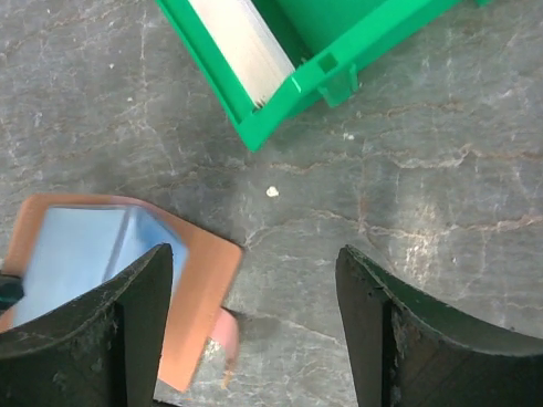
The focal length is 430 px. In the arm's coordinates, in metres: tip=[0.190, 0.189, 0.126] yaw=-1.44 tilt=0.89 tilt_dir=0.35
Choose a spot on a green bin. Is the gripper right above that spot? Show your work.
Green bin: pixel (338, 1)
Going straight down, the gripper lands at: (304, 229)
Error right in the image ≈ 0.022 m
Error up in the image ≈ 0.131 m
Image right, in the arm's axes = (cos(yaw), sin(yaw)) = (cos(-1.44), sin(-1.44)) = (0.130, -0.991)
Image up, in the arm's axes = (-sin(yaw), cos(yaw)) = (0.991, 0.130)
Move = error right × image right + error up × image up = 0.022 × (0.130, -0.991) + 0.131 × (0.991, 0.130) = (0.133, -0.005) m
New position = tip + move = (0.190, 0.189) + (0.133, -0.005) = (0.323, 0.184) m
Length of the move = √(0.133² + (-0.005)²) = 0.133 m
Lined up (within 0.02 m)? 0.133 ≥ 0.02, so no
